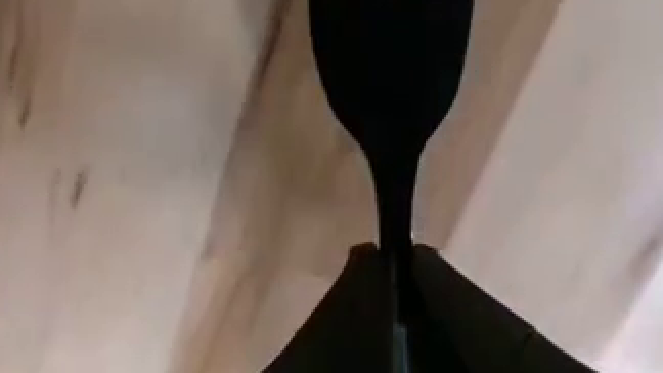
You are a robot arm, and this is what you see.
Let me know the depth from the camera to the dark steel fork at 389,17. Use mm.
~93 mm.
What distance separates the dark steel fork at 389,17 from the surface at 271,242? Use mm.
~49 mm.
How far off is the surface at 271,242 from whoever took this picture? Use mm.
~122 mm.
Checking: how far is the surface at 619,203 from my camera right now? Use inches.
~5.0 in.
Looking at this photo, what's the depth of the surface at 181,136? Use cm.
~11.0 cm.
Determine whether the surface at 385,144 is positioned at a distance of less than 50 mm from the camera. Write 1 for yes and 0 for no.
0
